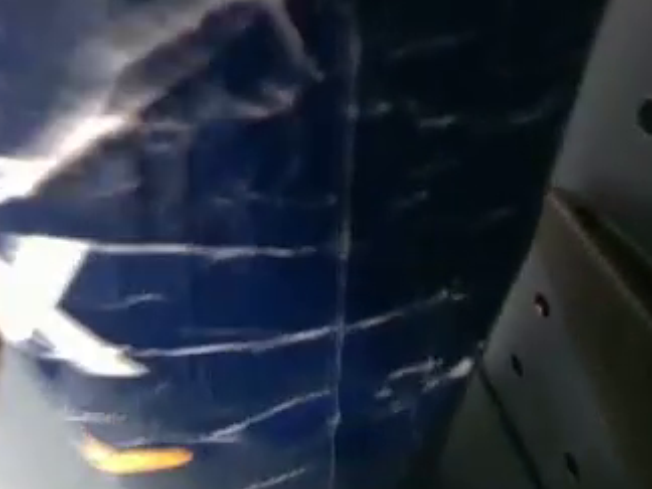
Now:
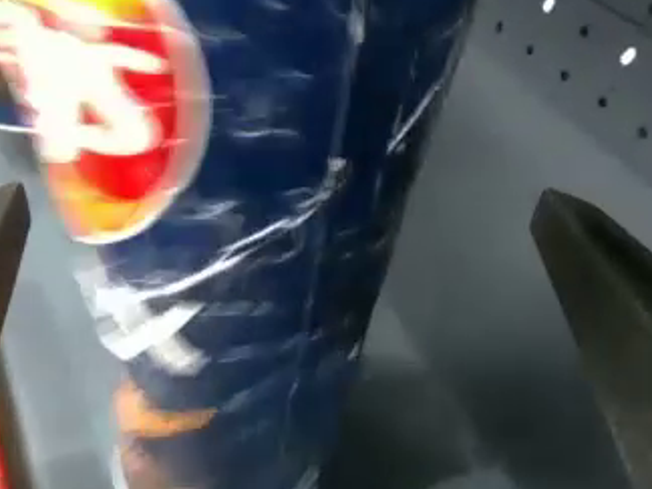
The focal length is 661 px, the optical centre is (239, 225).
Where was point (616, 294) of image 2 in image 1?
on the gripper
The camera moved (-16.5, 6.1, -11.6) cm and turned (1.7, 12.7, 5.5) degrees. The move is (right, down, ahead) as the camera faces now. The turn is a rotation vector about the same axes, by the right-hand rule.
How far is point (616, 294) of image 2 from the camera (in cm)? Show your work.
Same point in image 1: it moves with the camera, so can't triangulate
Depth ≈ 9.5 cm
